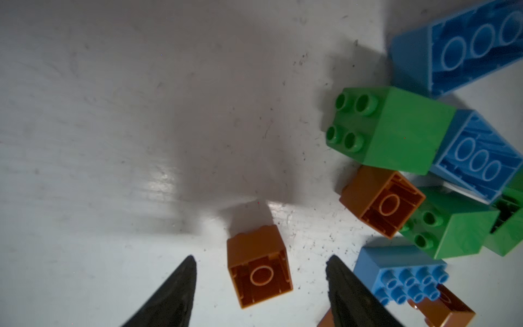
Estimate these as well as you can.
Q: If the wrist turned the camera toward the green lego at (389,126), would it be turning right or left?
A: Right
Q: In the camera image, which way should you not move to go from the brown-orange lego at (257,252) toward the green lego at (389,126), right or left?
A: Left
